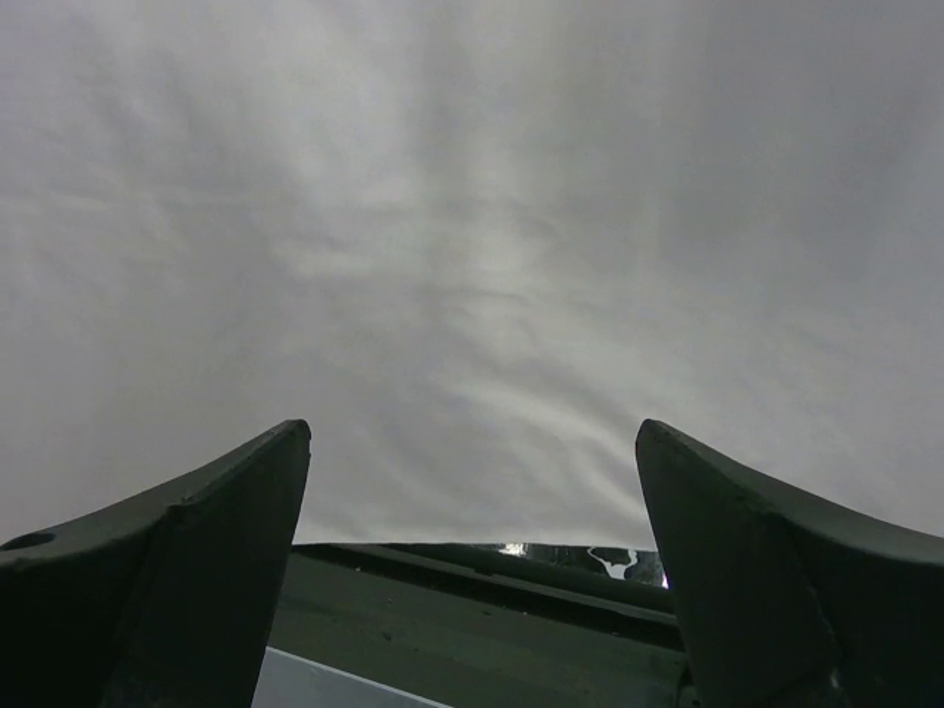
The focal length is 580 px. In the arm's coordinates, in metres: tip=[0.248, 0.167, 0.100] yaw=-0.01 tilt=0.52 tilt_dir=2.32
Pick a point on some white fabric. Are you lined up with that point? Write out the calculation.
White fabric: at (477, 236)
Spot straight below the gripper: (559, 306)
Error right in the image ≈ -0.032 m
Error up in the image ≈ 0.025 m
Image right, in the arm's axes = (cos(yaw), sin(yaw)) = (cos(-0.01), sin(-0.01)) = (1.000, -0.010)
Image up, in the arm's axes = (-sin(yaw), cos(yaw)) = (0.010, 1.000)
Move = error right * image right + error up * image up = -0.032 * (1.000, -0.010) + 0.025 * (0.010, 1.000) = (-0.032, 0.025) m
Goal = tip + move = (0.248, 0.167) + (-0.032, 0.025) = (0.216, 0.192) m
Length of the move = sqrt((-0.032)^2 + 0.025^2) = 0.041 m
Lined up (within 0.02 m)? 0.041 >= 0.02, so no
